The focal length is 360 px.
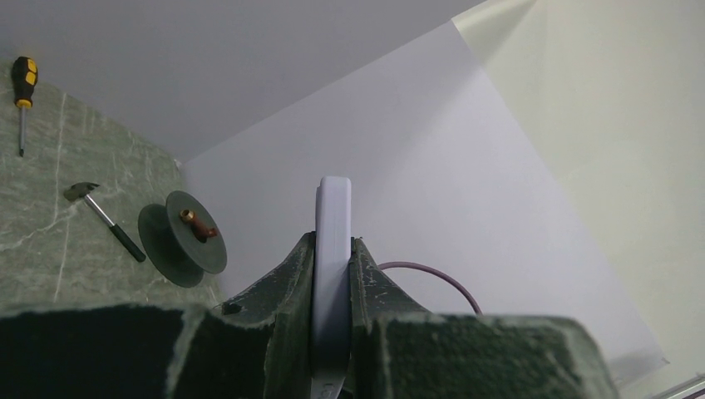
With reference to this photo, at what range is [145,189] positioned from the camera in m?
0.778

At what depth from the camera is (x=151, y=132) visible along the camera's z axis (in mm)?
879

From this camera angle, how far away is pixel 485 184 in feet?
3.009

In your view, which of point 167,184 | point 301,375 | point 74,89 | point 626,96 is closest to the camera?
point 301,375

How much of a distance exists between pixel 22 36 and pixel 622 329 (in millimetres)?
1308

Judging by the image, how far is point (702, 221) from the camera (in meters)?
0.880

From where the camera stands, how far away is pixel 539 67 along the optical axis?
3.265ft

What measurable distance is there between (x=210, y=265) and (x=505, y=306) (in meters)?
0.680

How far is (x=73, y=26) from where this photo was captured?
0.586m

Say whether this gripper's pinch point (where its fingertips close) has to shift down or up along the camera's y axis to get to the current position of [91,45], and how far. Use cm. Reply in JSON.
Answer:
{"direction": "up", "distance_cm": 29.3}

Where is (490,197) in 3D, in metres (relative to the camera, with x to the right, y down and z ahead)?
(0.353, -0.011, 0.909)

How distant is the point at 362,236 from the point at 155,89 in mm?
579

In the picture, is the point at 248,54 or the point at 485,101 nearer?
the point at 248,54

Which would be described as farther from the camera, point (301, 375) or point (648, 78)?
point (648, 78)

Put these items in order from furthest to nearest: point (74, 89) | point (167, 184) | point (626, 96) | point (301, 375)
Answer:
1. point (626, 96)
2. point (167, 184)
3. point (74, 89)
4. point (301, 375)

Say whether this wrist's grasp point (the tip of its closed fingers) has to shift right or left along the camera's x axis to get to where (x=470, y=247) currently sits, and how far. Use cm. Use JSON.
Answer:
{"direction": "right", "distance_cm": 29.9}

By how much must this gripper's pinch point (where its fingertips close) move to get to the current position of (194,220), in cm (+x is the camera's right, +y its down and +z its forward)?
(-31.6, 2.1, 58.3)

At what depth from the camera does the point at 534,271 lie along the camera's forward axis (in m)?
0.863

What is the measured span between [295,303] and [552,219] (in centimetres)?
95.3

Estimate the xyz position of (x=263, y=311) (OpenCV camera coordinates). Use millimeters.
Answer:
(-18, 23, 74)

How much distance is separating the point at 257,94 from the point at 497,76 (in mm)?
660

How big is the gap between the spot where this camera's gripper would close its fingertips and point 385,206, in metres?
0.783

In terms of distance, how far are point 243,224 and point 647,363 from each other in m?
1.023

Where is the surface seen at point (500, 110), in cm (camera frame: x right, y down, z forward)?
(39.7, -24.5, 95.6)

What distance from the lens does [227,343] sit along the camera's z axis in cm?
4.5

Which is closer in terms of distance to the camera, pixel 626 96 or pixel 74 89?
pixel 74 89

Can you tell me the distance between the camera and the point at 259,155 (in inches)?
39.59
